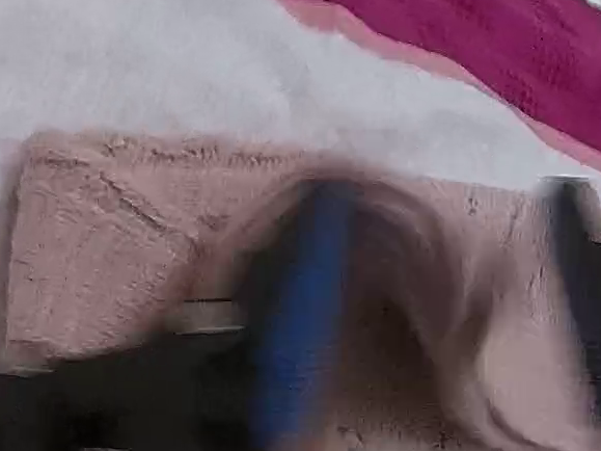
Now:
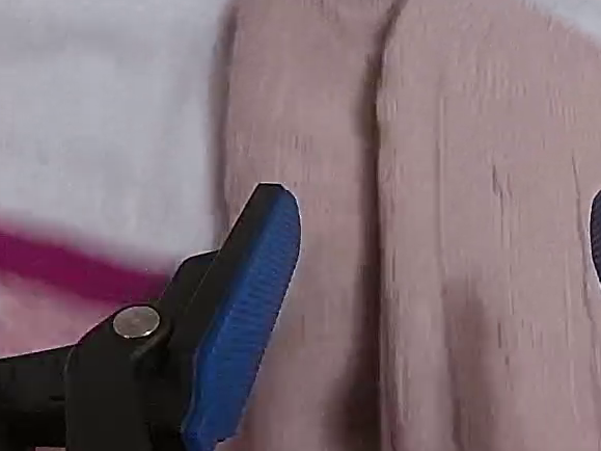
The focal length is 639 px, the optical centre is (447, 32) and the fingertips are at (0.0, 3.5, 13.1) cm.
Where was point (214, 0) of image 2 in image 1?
out of view
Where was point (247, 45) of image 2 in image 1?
[25, 249]
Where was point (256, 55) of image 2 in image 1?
[41, 264]
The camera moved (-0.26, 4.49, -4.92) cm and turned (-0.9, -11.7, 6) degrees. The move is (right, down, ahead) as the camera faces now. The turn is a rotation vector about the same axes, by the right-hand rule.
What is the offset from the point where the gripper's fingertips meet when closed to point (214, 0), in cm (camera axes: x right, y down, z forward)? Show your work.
Match in image 1: out of view, so can't triangulate
Estimated depth ≈ 18.2 cm
Right of the camera ≈ -7.0 cm
Down from the camera ≈ -1.0 cm
Offset = (right, down, depth) - fingertips = (-7.0, -1.0, 18.2) - (0.0, 3.5, 13.1) = (-7.0, -4.5, 5.1) cm
Between the fingers? no
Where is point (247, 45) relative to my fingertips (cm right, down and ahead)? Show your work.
Match in image 1: (25, 249)
Lens distortion: too large to triangulate
Estimated depth ≈ 16.5 cm
Right of the camera ≈ -5.4 cm
Down from the camera ≈ 0.3 cm
Offset = (right, down, depth) - fingertips = (-5.4, 0.3, 16.5) - (0.0, 3.5, 13.1) = (-5.4, -3.2, 3.4) cm
Between the fingers? no
